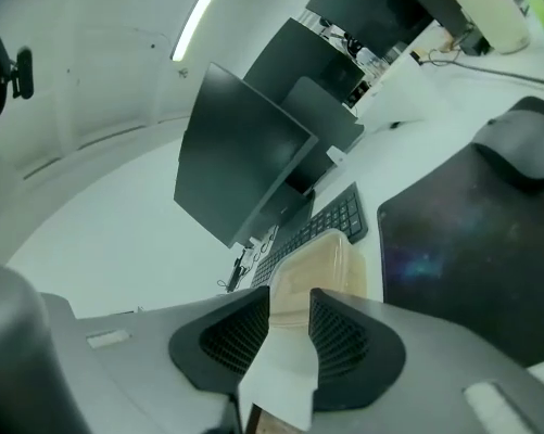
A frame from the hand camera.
Prompt: From the camera's viewpoint, is the spot at pixel (351, 286) closer in than the spot at pixel (187, 148)?
Response: yes

Prompt: If I drew a straight line from the spot at pixel (187, 148) to the spot at pixel (236, 271), how long would it be?
Response: 22.5 in

Prompt: What's the 3D distance the spot at pixel (254, 150) to the spot at pixel (351, 286)?
Response: 13.1 in

Prompt: need distance the spot at pixel (340, 194) to the spot at pixel (315, 67)
Response: 18.8 in

Prompt: Distance of the spot at pixel (315, 67) from the lens?
Response: 16.5 in

Prompt: Who is nearer to the camera, the spot at pixel (236, 271) or the spot at pixel (254, 150)?
Response: the spot at pixel (254, 150)

Prompt: Estimate depth: the spot at pixel (340, 194).
Response: 11.6 in

